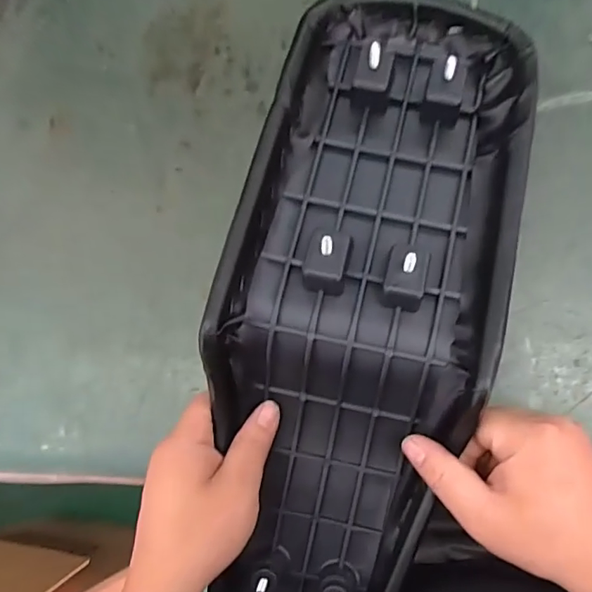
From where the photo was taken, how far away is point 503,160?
12.74 inches

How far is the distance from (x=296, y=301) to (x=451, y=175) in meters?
0.135

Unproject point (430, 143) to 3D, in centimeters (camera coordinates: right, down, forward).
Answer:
(9.4, -10.1, 35.3)

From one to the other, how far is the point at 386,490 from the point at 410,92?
27.9 cm

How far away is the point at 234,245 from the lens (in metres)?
0.311

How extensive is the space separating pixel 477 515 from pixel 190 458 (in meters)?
0.173

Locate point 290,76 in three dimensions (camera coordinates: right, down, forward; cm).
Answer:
(-0.1, -13.9, 35.1)

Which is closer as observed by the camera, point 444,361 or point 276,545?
point 444,361

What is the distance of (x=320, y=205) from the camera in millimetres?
340

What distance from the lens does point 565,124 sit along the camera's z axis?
38.5 cm

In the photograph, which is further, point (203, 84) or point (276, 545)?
point (203, 84)

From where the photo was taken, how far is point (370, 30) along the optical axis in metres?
0.388

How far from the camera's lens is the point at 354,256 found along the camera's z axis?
0.326 meters

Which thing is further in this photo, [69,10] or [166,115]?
[69,10]

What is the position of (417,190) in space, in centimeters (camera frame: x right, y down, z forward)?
(8.3, -6.8, 34.1)

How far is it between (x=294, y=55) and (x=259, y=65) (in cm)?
11.1

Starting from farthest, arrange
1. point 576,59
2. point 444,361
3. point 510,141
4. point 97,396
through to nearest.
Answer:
1. point 97,396
2. point 576,59
3. point 510,141
4. point 444,361

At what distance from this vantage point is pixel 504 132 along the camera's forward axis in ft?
1.095

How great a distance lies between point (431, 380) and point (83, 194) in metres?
0.349

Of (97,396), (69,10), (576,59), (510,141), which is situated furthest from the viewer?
(69,10)

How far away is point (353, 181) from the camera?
347 mm

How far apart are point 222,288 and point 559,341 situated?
249mm

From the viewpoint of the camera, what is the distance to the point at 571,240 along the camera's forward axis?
36.8 cm
